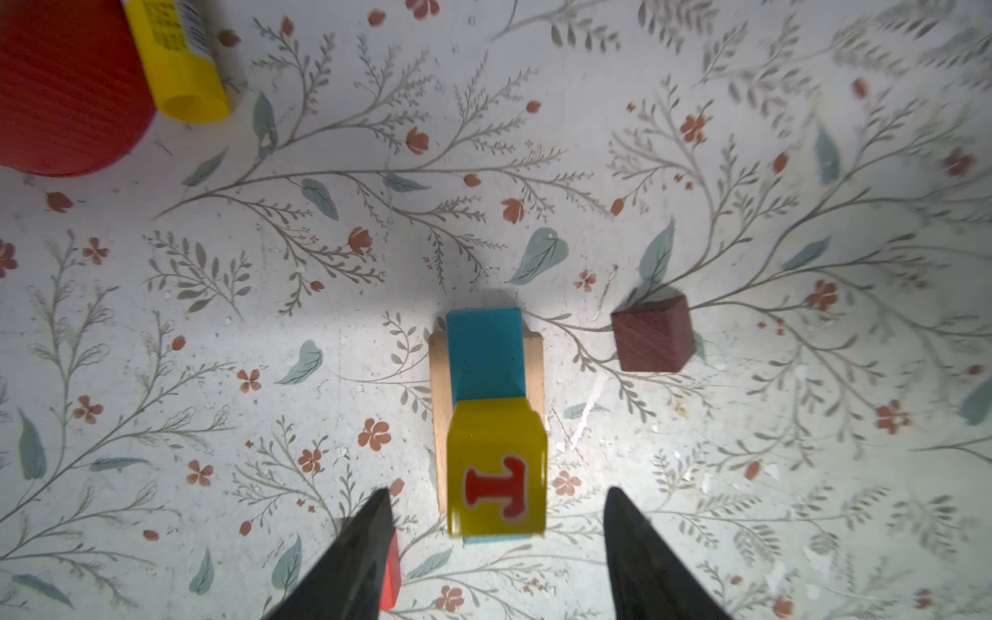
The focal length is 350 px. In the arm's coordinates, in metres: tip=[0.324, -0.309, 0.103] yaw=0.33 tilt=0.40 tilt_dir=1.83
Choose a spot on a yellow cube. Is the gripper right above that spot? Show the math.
Yellow cube: pixel (499, 478)
Where the gripper would land: (492, 499)
Error right in the image ≈ 0.002 m
Error up in the image ≈ 0.006 m
Image right, in the arm's axes = (cos(yaw), sin(yaw)) = (cos(0.33), sin(0.33)) = (0.946, 0.324)
Image up, in the arm's axes = (-sin(yaw), cos(yaw)) = (-0.324, 0.946)
Move = error right × image right + error up × image up = 0.002 × (0.946, 0.324) + 0.006 × (-0.324, 0.946) = (0.000, 0.006) m
Target = tip + move = (0.324, -0.309) + (0.000, 0.006) = (0.324, -0.303) m
Length of the move = √(0.000² + 0.006²) = 0.006 m
Lined up (within 0.02 m)? 0.006 < 0.02, so yes
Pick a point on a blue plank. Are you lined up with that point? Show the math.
Blue plank: pixel (486, 354)
Where the gripper would land: (492, 499)
Error right in the image ≈ -0.001 m
Error up in the image ≈ 0.032 m
Image right, in the arm's axes = (cos(yaw), sin(yaw)) = (cos(0.33), sin(0.33)) = (0.946, 0.324)
Image up, in the arm's axes = (-sin(yaw), cos(yaw)) = (-0.324, 0.946)
Move = error right × image right + error up × image up = -0.001 × (0.946, 0.324) + 0.032 × (-0.324, 0.946) = (-0.011, 0.030) m
Target = tip + move = (0.324, -0.309) + (-0.011, 0.030) = (0.313, -0.279) m
Length of the move = √((-0.011)² + 0.030²) = 0.032 m
Lined up (within 0.02 m)? 0.032 ≥ 0.02, so no
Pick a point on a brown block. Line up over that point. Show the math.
Brown block: pixel (650, 335)
Where the gripper would land: (492, 499)
Error right in the image ≈ 0.078 m
Error up in the image ≈ 0.034 m
Image right, in the arm's axes = (cos(yaw), sin(yaw)) = (cos(0.33), sin(0.33)) = (0.946, 0.324)
Image up, in the arm's axes = (-sin(yaw), cos(yaw)) = (-0.324, 0.946)
Move = error right × image right + error up × image up = 0.078 × (0.946, 0.324) + 0.034 × (-0.324, 0.946) = (0.063, 0.057) m
Target = tip + move = (0.324, -0.309) + (0.063, 0.057) = (0.387, -0.252) m
Length of the move = √(0.063² + 0.057²) = 0.085 m
Already lined up (within 0.02 m)? 0.085 ≥ 0.02, so no
